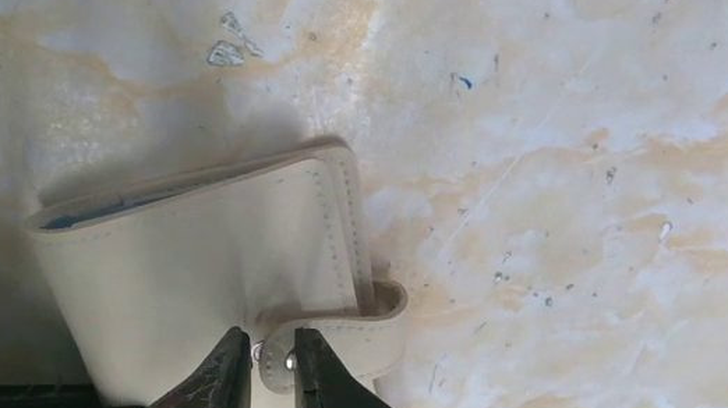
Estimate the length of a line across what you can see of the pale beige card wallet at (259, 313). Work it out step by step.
True size ≈ 7.7 cm
Endpoints: (90, 378), (370, 272)
Apparent size = √((370 - 90)² + (378 - 272)²) = 299 px
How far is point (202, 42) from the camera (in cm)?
13.5
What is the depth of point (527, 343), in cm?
19.4
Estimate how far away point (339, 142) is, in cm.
15.1
